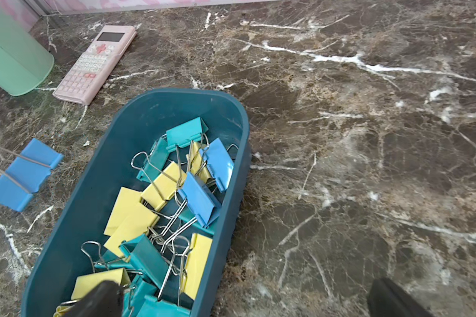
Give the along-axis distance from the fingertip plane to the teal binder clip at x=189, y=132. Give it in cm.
22.5 centimetres.
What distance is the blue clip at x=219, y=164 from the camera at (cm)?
27.6 centimetres.
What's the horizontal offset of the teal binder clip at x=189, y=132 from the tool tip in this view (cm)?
Left by 6.6 centimetres.
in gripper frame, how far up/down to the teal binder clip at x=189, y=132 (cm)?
Down by 3.6 centimetres.
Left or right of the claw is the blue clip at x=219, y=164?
Left.
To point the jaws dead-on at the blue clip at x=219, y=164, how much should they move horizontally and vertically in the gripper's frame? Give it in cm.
Left by 2.5 centimetres, down by 5.0 centimetres.
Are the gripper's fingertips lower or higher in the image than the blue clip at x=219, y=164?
Lower.
